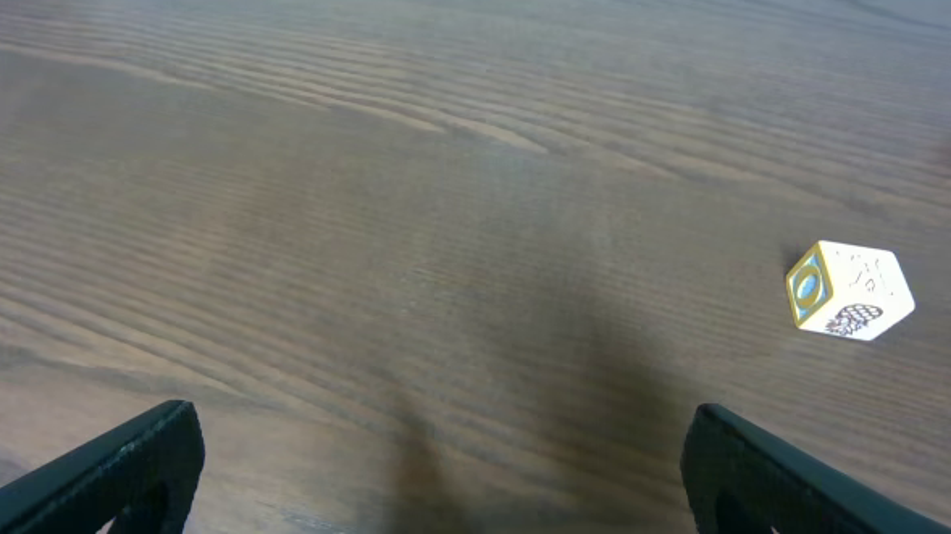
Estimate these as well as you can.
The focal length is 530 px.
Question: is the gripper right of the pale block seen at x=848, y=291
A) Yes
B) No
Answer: B) No

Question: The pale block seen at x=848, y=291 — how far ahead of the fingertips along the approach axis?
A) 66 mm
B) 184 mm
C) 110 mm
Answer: C) 110 mm

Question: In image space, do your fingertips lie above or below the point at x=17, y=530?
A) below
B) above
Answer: B) above

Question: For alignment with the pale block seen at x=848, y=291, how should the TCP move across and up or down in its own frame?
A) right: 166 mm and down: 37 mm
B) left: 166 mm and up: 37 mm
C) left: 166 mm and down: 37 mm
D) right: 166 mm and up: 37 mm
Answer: A) right: 166 mm and down: 37 mm

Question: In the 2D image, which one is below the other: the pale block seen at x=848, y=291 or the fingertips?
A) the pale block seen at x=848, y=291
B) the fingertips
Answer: B) the fingertips

